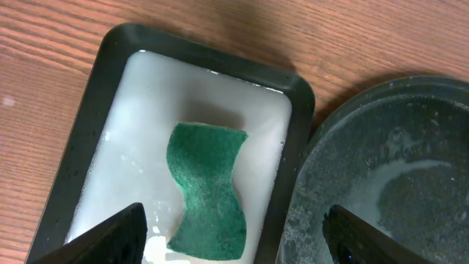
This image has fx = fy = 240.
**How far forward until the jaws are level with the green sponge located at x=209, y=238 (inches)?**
Approximately 2.7 inches.

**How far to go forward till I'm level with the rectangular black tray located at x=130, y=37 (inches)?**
Approximately 6.0 inches.

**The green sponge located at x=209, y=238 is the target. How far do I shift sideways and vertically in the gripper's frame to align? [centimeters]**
Left: 2.2 centimeters, then down: 9.6 centimeters.

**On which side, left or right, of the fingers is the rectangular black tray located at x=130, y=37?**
Left.

